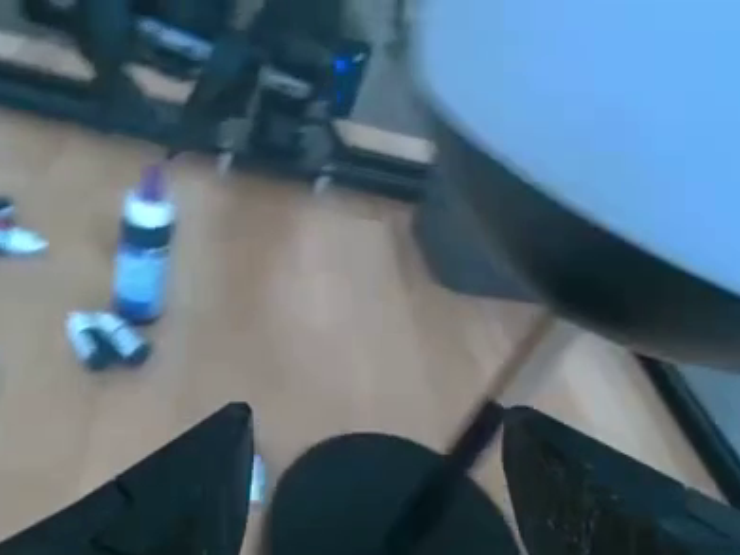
Lining my fingers up with the small bottle at (146, 220) takes a sideways move of twelve centimetres to the left.
Measured along the approach axis, the fingertips are short of the small bottle at (146, 220) by twenty-nine centimetres.
